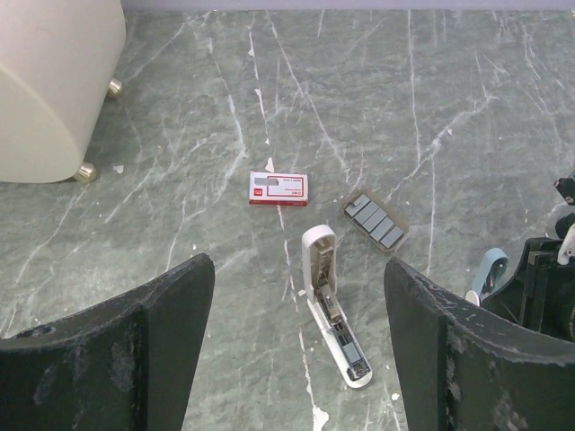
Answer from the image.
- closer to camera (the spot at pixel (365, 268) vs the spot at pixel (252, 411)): spot at pixel (252, 411)
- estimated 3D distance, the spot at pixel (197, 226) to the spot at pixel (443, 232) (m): 0.296
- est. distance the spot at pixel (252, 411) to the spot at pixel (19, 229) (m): 0.312
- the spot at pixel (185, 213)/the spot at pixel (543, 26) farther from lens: spot at pixel (543, 26)
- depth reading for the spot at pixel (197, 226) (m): 0.448
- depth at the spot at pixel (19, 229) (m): 0.431
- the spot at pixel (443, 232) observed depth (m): 0.469
